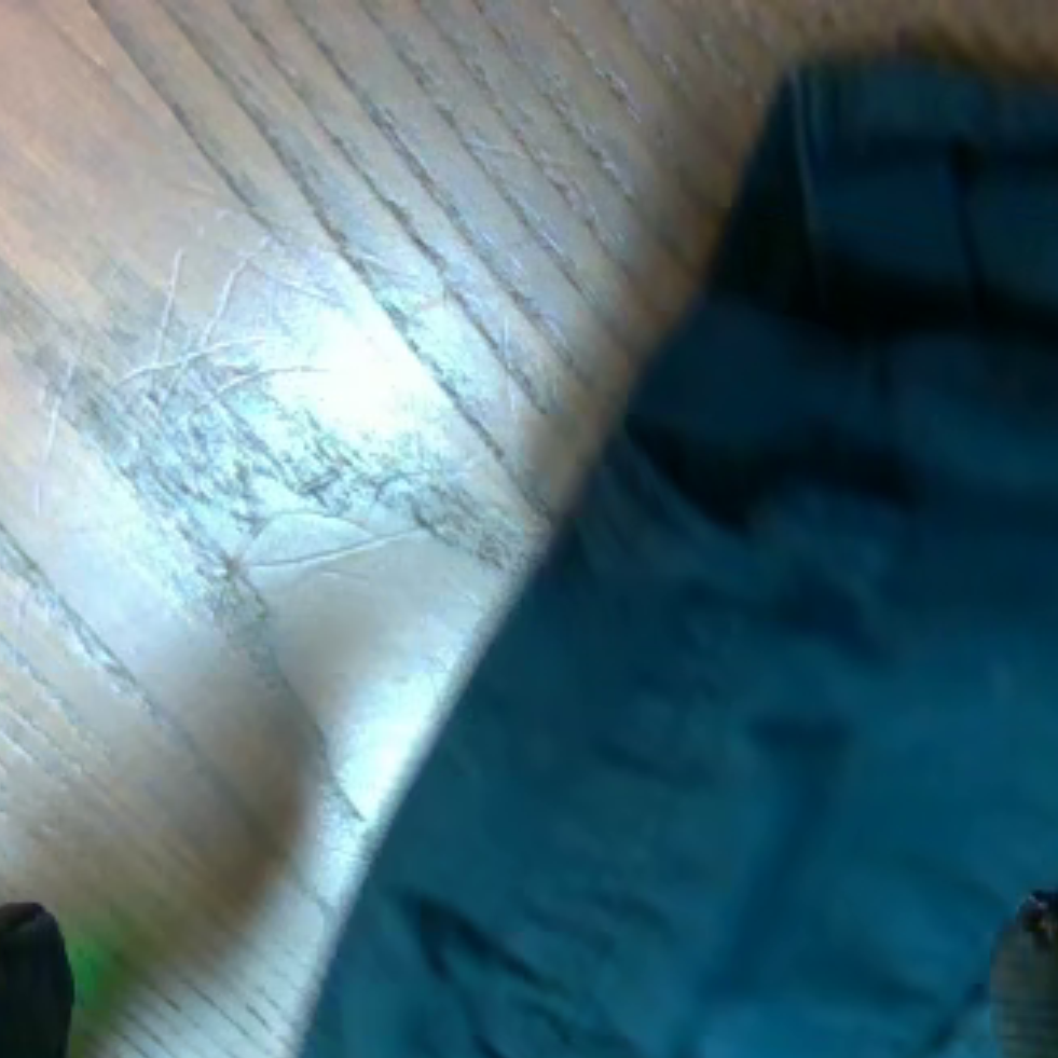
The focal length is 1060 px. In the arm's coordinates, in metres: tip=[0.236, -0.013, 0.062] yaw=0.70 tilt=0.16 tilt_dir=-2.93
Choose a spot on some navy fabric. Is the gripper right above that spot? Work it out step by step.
Navy fabric: at (1036, 596)
Going straight down, the gripper lands at: (597, 619)
Offset right in the image ≈ 0.064 m
Offset up in the image ≈ 0.009 m
Image right, in the arm's axes = (cos(yaw), sin(yaw)) = (cos(0.70), sin(0.70)) = (0.765, 0.644)
Image up, in the arm's axes = (-sin(yaw), cos(yaw)) = (-0.644, 0.765)
Move = offset right · image right + offset up · image up = 0.064 · (0.765, 0.644) + 0.009 · (-0.644, 0.765) = (0.043, 0.048) m
Target = tip + move = (0.236, -0.013) + (0.043, 0.048) = (0.279, 0.035) m
Distance to move = √(0.043² + 0.048²) = 0.064 m
Lined up (within 0.02 m)? 0.064 ≥ 0.02, so no
